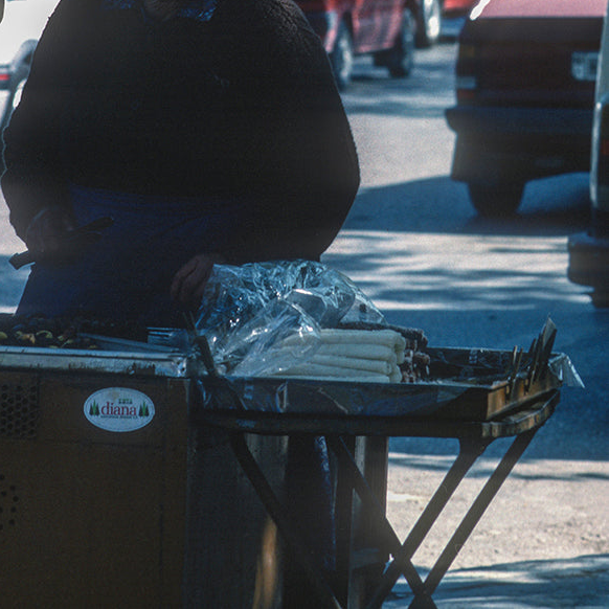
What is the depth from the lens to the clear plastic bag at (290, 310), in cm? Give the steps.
Edges: (195, 326), (382, 314)
True size across the view ≈ 32.1 cm
Size in the image = √((382 − 195)² + (326 − 314)²) = 187 px
Focal length ≈ 3740 px
Distance from the camera = focal length × true size ÷ size in the image = 3740 × 32.1 ÷ 187 = 642.0 cm
